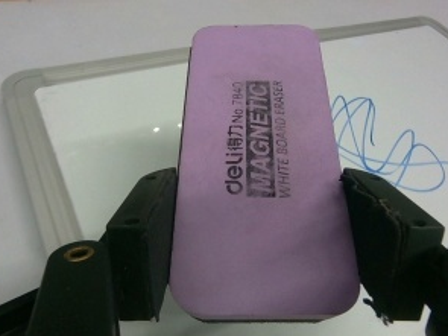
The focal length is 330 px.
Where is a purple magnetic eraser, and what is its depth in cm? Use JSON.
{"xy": [265, 268], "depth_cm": 8.2}
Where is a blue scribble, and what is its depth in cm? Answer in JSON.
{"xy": [409, 157], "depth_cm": 23.5}
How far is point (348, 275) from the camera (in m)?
0.082
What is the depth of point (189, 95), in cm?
10.3
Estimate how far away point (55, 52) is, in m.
0.248
